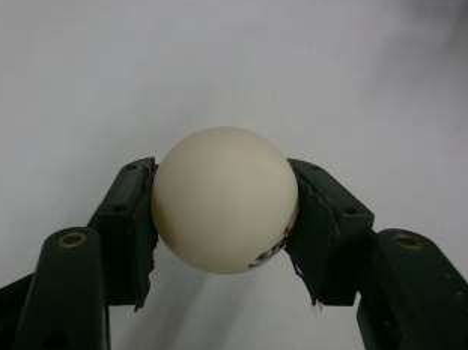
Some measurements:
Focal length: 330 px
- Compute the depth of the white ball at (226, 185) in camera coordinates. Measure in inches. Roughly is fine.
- Somewhere near 3 inches.
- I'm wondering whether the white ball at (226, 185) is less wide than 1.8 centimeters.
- No.
